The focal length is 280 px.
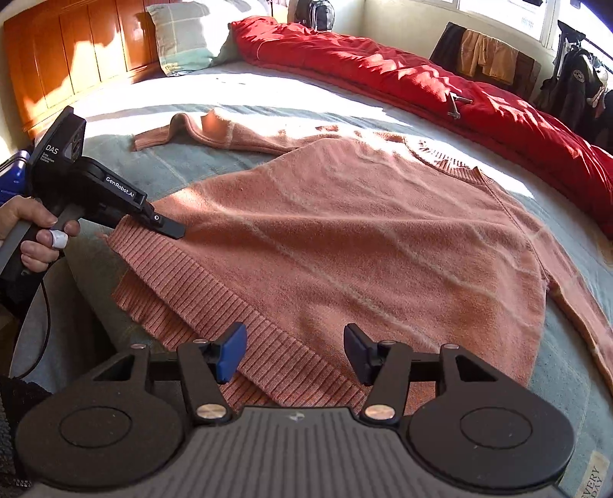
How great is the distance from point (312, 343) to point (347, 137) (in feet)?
1.283

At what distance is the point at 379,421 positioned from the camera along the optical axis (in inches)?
2.09

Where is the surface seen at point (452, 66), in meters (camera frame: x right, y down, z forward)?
(0.952, -1.204, 1.239)

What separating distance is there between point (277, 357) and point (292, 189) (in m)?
0.228

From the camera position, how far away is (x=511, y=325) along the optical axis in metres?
0.235

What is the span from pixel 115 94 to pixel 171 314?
1.020 m

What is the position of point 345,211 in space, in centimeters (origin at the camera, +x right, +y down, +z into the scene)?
(6.0, -6.5, 34.8)

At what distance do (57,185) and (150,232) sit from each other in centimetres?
11.7

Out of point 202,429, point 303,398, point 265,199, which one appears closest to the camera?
point 202,429

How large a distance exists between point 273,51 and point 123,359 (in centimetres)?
119.5

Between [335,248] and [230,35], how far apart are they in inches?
49.36

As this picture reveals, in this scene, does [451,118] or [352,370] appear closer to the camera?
[352,370]

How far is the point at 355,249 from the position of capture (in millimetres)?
307

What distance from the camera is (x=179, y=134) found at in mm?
491

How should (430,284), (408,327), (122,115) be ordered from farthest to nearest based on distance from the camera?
(122,115) → (430,284) → (408,327)

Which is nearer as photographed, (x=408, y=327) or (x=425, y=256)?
(x=408, y=327)

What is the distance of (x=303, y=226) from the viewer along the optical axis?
30.9 centimetres

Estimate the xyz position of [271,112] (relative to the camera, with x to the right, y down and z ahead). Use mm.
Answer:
(-59, -343, 586)

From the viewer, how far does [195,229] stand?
1.011 ft

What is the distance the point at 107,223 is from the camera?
27.4 centimetres

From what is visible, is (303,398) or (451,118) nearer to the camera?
(303,398)

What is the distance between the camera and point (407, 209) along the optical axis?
35.2cm

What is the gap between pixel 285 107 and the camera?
0.617m
